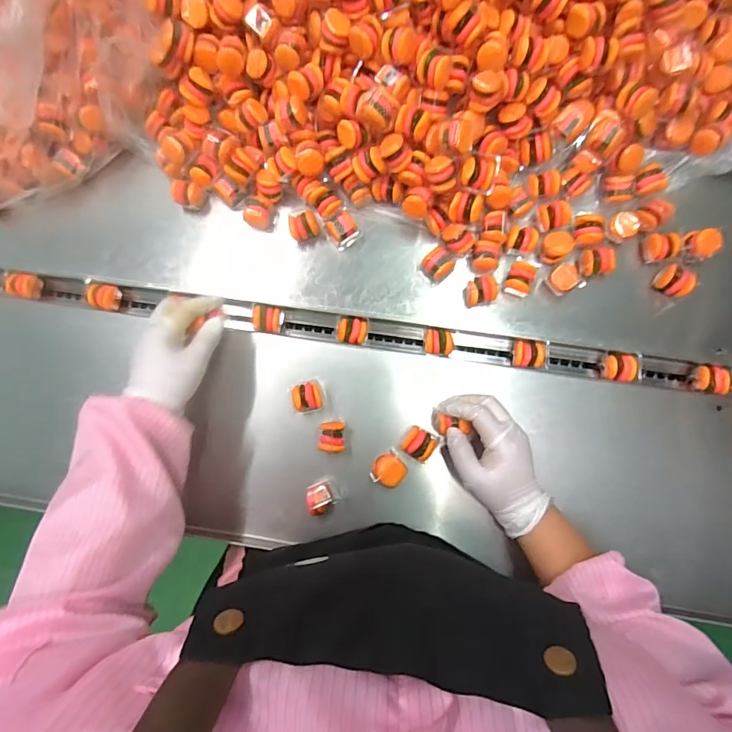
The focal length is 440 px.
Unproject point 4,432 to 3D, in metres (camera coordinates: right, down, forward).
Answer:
(-1.215, 0.224, 1.489)

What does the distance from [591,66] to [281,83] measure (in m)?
0.322

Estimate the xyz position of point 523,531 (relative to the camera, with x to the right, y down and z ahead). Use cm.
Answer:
(14.9, 15.7, 42.1)

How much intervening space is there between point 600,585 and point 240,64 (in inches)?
24.19

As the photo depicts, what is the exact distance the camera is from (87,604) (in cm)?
32.5

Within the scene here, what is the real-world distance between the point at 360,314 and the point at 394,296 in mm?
46

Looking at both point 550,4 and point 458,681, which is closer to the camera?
point 458,681

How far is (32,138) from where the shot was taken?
488 millimetres

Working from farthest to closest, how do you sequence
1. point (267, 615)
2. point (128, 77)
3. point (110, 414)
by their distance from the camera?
point (128, 77)
point (110, 414)
point (267, 615)

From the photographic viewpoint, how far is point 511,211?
1.649 ft

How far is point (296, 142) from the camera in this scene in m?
0.486

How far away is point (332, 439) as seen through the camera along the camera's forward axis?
469 mm

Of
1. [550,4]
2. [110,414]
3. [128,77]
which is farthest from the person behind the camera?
[128,77]

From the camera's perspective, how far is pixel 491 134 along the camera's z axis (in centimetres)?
48.0

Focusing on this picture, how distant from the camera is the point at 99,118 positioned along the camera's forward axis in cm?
50.8

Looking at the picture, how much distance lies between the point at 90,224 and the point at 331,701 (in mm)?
622

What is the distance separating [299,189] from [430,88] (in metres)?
0.175

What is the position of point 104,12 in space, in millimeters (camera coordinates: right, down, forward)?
(-279, -378, 474)

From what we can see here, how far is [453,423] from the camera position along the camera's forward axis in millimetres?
455

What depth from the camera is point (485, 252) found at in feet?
1.635

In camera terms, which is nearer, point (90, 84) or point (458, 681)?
point (458, 681)

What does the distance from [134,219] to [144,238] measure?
94 mm

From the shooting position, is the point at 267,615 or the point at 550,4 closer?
the point at 267,615
